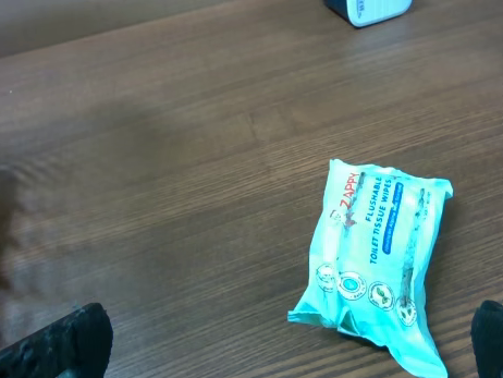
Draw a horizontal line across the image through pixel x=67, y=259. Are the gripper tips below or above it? below
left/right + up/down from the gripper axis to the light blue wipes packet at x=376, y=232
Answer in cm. right by 4.5 and down by 2.9
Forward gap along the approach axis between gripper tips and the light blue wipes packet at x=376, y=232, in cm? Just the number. 9.2
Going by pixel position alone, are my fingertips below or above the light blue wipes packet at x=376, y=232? below
